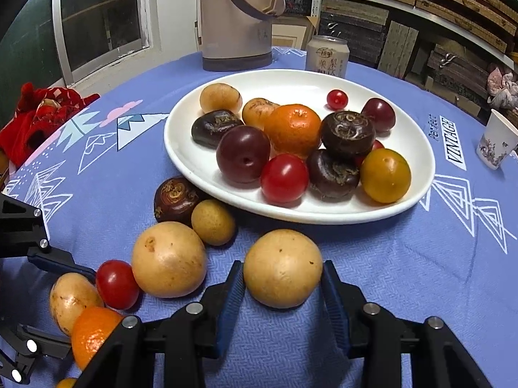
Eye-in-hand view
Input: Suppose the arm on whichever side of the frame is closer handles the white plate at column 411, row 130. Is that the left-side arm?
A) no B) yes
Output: A
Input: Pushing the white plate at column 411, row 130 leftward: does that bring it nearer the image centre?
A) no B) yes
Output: B
